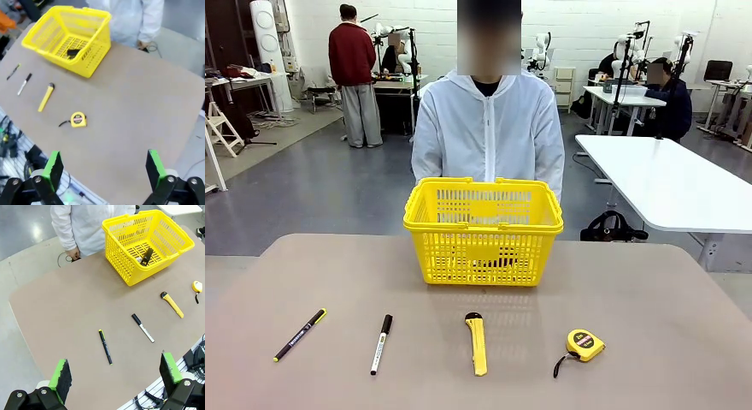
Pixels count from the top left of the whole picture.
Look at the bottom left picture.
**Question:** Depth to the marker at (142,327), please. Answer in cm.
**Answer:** ~63.0 centimetres

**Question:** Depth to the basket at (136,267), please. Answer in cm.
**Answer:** ~53.6 centimetres

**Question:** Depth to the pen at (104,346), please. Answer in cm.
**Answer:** ~58.3 centimetres

